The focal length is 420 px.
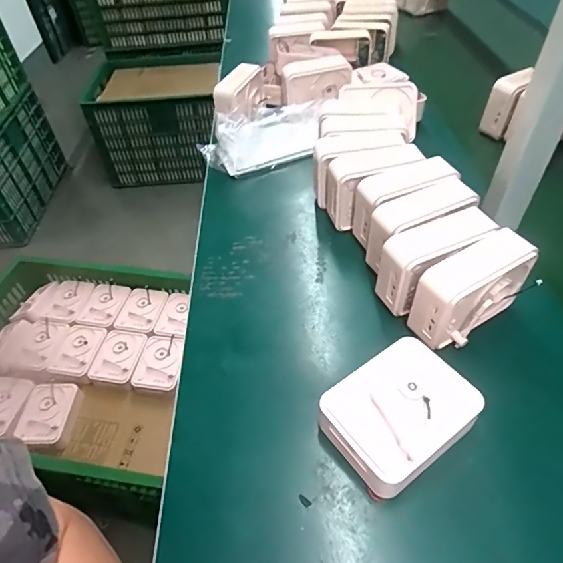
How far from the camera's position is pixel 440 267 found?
416 millimetres

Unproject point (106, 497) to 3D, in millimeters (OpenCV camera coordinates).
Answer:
(-336, 414, 812)

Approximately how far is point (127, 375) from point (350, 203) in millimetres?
614

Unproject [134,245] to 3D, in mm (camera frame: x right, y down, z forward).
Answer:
(-707, -175, 2041)

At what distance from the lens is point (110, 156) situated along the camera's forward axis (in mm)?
1869

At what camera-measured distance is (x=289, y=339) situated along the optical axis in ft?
1.586

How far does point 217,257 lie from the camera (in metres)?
0.579

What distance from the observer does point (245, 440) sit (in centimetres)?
41.3

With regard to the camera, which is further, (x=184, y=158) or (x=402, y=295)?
(x=184, y=158)

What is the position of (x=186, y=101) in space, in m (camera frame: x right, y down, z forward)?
(-0.385, -0.726, 1.709)

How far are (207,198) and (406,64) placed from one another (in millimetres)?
927

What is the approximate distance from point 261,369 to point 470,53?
3.899 feet

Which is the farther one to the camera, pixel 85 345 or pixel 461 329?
pixel 85 345

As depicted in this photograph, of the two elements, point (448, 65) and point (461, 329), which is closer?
point (461, 329)

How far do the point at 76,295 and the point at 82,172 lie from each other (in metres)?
1.122

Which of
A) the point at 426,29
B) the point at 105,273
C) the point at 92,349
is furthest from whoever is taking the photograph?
the point at 426,29

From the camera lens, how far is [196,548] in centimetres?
36.3

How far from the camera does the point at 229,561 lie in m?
0.356

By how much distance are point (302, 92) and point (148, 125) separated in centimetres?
118.4

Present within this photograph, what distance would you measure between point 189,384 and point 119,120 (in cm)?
157.1

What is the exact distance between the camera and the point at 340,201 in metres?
0.566

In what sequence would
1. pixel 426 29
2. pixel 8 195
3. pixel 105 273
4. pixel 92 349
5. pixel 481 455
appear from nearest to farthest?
pixel 481 455 → pixel 92 349 → pixel 105 273 → pixel 426 29 → pixel 8 195

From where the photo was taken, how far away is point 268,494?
38.1 centimetres
